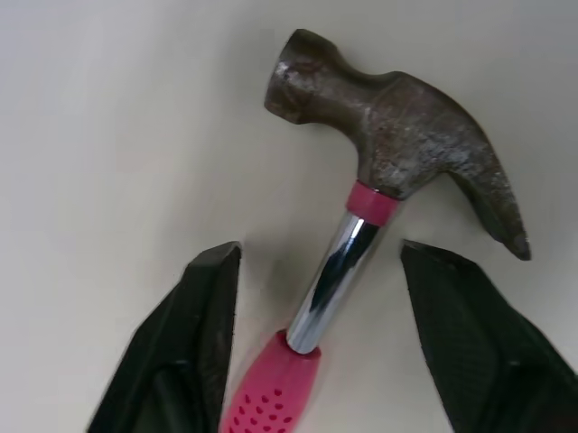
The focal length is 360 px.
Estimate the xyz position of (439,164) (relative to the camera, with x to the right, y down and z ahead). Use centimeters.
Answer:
(3.2, -1.2, 7.6)

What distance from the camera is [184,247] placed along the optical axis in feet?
0.35

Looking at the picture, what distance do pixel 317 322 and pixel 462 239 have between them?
0.04 m

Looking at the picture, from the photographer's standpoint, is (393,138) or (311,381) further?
(311,381)

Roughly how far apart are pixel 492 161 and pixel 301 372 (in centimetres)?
7.4

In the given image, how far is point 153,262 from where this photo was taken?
0.11 meters

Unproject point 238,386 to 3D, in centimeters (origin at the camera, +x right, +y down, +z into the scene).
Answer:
(-1.7, 5.3, 11.3)

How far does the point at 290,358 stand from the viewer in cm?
10.1

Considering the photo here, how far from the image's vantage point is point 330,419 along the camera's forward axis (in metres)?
0.12

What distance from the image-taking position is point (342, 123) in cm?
7.9

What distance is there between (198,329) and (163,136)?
57mm

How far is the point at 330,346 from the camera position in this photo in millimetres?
109

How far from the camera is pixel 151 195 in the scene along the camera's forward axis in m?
0.10

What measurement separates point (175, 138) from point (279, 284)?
5.1 cm

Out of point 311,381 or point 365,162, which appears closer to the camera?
point 365,162

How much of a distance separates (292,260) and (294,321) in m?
0.02

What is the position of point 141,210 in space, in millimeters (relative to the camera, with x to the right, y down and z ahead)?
(-45, -3, 104)

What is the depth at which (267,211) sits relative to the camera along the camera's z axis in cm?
10.0

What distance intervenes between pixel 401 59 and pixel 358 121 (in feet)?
0.06

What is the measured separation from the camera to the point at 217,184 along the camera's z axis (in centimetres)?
9.9
